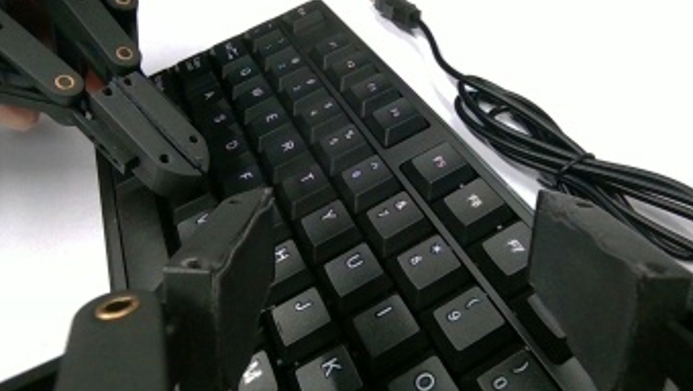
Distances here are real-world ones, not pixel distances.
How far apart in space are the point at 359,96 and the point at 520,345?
10.5 centimetres

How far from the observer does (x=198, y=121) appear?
0.187m

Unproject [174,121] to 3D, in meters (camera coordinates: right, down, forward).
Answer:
(-0.057, -0.025, 0.148)

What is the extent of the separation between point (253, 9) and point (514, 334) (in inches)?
9.62

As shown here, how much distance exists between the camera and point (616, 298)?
66mm

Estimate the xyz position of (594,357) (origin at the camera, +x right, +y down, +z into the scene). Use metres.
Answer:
(0.040, 0.026, 0.071)

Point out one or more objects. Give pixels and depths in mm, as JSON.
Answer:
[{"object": "loose USB plug", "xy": [396, 7], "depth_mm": 227}, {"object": "keyboard", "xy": [335, 176], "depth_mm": 154}]

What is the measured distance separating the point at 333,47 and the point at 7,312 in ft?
0.541

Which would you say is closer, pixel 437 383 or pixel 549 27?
pixel 437 383

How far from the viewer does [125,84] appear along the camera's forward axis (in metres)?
0.144

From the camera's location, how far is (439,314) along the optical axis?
0.114m

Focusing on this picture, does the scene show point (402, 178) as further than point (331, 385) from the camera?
Yes

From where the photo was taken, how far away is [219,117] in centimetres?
18.6

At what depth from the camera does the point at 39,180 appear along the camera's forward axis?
21.1cm

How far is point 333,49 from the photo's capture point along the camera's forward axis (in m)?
0.195

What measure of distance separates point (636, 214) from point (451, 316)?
2.79 inches

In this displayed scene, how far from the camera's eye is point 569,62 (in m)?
0.192

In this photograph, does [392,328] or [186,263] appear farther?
[392,328]
